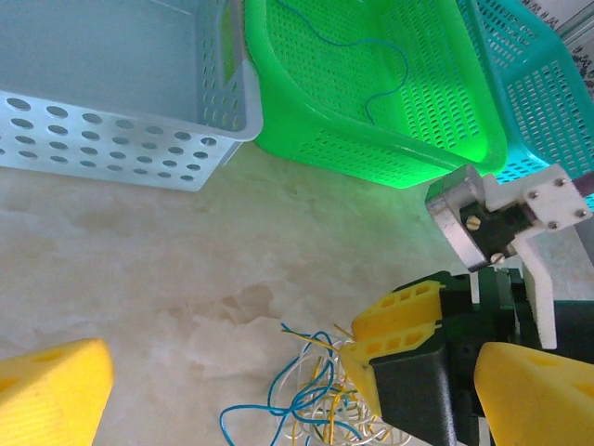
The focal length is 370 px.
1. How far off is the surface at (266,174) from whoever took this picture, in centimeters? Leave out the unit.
31.2
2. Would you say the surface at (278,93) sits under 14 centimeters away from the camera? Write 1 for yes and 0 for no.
0
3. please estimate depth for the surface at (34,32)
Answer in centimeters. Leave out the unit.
25.5
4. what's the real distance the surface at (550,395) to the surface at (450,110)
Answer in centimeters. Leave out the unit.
37.0
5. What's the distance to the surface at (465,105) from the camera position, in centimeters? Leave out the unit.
37.2
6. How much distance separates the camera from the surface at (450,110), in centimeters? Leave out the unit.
38.4
